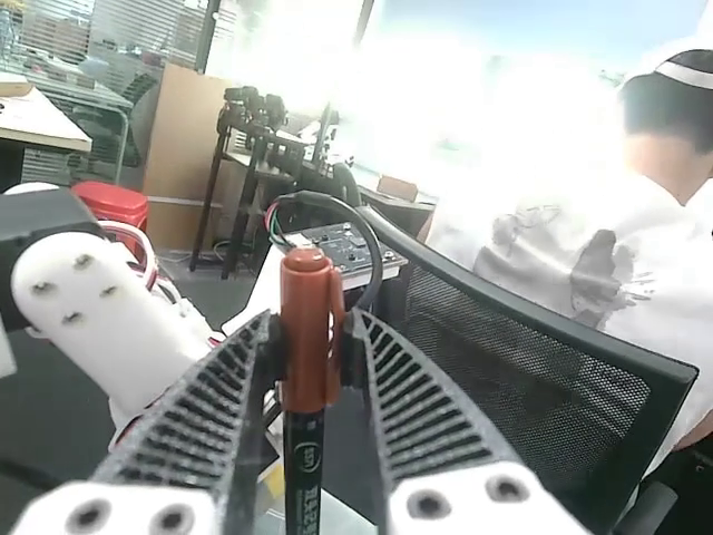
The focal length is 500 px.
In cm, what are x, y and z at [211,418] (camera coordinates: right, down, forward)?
(-2.9, 2.8, 9.4)

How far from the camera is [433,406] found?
9.7cm

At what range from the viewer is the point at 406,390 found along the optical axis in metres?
0.101

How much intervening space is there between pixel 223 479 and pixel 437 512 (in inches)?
1.36

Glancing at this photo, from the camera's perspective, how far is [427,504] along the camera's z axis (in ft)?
0.251

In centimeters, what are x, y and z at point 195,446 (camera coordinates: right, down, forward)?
(-2.9, 3.1, 8.7)

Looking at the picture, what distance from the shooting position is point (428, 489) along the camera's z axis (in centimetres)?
7.7

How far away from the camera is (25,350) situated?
0.417m

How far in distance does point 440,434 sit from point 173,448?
0.046 m

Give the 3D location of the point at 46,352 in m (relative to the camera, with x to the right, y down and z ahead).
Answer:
(-0.268, 0.071, 0.423)

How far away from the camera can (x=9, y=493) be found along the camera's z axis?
0.994 ft

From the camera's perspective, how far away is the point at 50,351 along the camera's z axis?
0.426 meters

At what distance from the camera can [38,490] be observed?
1.026 ft

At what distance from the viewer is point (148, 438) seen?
3.40 inches
